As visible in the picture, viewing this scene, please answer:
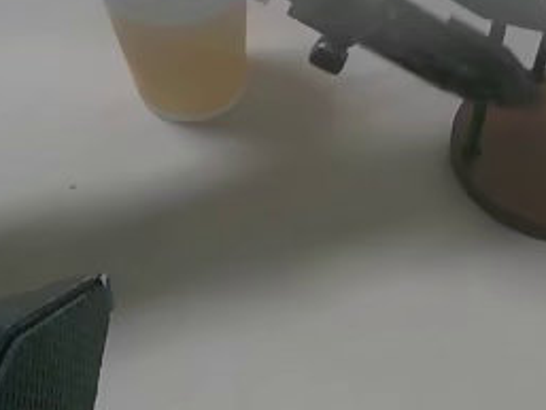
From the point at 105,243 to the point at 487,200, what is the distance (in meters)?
0.171

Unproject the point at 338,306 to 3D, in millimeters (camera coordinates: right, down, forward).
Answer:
(27, 42, 347)

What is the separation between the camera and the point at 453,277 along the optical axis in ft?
1.166

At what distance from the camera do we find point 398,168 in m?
0.393

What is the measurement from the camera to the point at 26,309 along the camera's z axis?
0.084 meters

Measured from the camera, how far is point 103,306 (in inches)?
3.91

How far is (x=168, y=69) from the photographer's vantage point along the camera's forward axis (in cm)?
39.2

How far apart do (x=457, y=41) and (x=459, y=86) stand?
0.77 inches

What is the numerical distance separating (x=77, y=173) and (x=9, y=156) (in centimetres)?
3.6

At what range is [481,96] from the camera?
331 millimetres

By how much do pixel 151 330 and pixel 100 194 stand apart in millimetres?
78

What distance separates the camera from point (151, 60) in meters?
0.391

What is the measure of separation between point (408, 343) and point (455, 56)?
115mm

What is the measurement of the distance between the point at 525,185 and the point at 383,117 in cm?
7.8

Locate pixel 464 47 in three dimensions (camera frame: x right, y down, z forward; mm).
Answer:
(72, -59, 315)

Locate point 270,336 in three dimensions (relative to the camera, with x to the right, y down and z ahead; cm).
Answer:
(-0.1, 5.3, 33.9)

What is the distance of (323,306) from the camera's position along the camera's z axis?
0.347 meters

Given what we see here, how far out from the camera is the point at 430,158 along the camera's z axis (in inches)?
15.60
